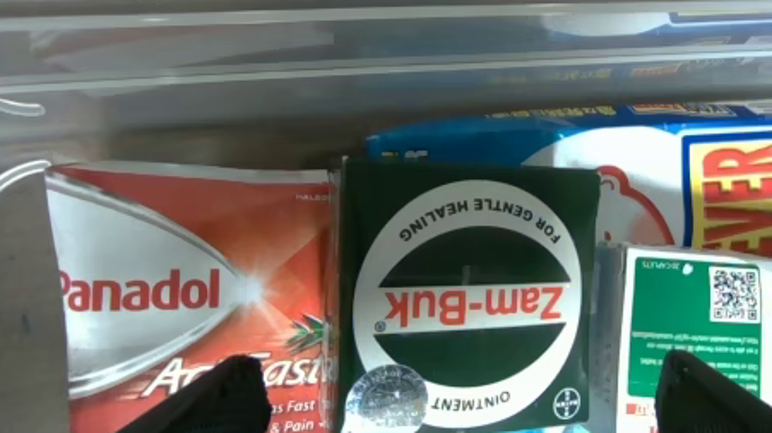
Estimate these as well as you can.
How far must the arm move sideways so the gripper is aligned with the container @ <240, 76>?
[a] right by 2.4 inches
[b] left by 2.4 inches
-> [b] left by 2.4 inches
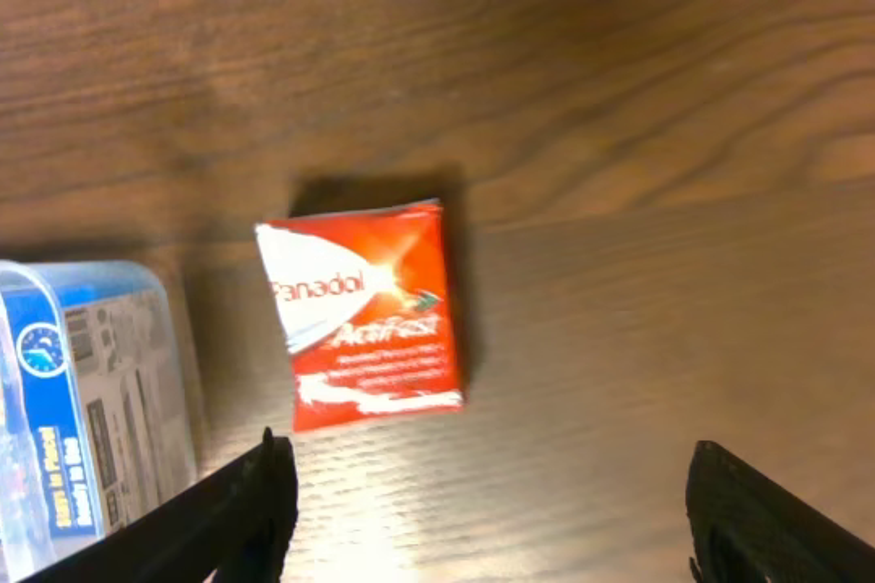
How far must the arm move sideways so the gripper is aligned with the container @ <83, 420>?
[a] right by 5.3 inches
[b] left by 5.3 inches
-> [b] left by 5.3 inches
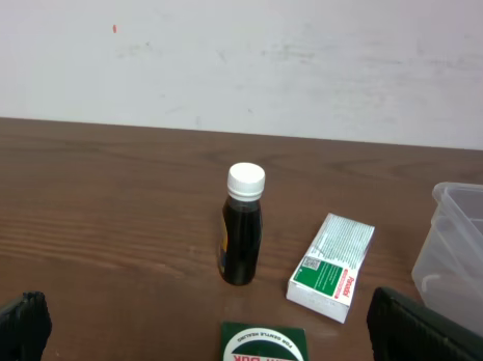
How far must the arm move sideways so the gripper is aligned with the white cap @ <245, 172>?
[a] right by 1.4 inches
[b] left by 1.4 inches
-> [a] right by 1.4 inches
